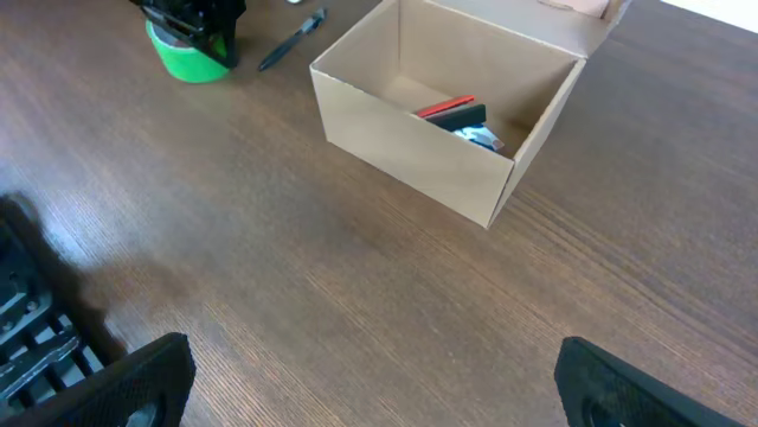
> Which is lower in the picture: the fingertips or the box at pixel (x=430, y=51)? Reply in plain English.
The fingertips are lower in the picture.
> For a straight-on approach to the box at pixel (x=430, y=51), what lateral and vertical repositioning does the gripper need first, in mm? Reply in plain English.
Along its own axes, the gripper should go toward the box by 56 millimetres right and 57 millimetres up.
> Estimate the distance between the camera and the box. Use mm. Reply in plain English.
The scene depth at the box is 408 millimetres.
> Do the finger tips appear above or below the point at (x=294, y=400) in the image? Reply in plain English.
The finger tips appear above the point at (x=294, y=400) in the image.
